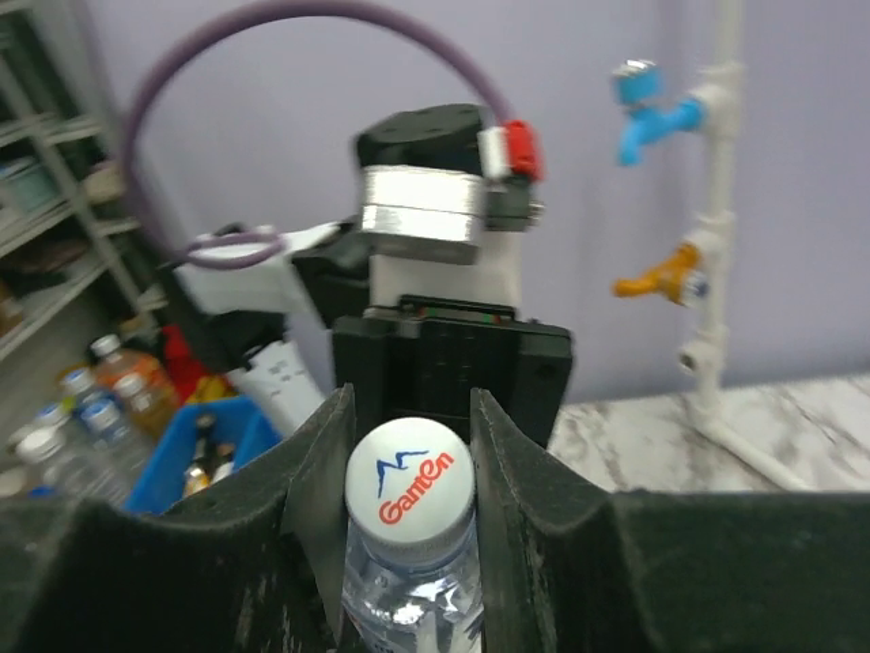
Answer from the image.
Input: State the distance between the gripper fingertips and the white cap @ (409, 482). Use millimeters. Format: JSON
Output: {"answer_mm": 32}
